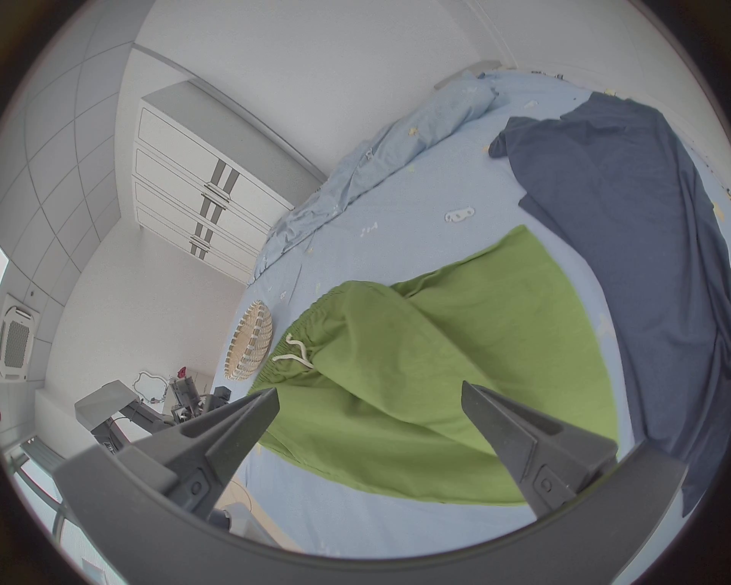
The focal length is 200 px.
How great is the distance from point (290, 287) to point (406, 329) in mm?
539

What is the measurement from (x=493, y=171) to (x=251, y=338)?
661mm

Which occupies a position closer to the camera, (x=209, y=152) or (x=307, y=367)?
(x=307, y=367)

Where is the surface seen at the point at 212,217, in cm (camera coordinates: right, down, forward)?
(-133.5, -66.3, 140.5)

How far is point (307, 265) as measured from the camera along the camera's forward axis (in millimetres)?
641

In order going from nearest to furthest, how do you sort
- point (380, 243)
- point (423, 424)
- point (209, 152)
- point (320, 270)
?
point (423, 424) → point (380, 243) → point (320, 270) → point (209, 152)

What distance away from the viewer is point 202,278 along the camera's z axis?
2302 mm

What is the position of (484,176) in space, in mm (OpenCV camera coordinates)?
(218, -211, 292)

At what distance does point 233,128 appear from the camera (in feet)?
3.402

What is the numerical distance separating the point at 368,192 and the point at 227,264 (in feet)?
6.910

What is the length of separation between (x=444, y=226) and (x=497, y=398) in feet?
0.982

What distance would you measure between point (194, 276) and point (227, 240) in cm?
122.0

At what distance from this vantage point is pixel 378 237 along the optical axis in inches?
16.82

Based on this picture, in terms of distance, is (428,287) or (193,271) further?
(193,271)

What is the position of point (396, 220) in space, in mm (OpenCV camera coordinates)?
(69, -157, 412)

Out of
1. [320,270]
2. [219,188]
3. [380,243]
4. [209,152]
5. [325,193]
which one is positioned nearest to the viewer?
[380,243]

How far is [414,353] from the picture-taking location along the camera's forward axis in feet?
0.654

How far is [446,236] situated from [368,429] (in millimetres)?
294

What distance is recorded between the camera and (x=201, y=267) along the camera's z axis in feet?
6.798

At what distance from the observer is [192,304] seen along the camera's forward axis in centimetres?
249.9

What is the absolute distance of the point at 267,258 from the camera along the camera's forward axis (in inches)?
41.31

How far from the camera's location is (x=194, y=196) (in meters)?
1.206
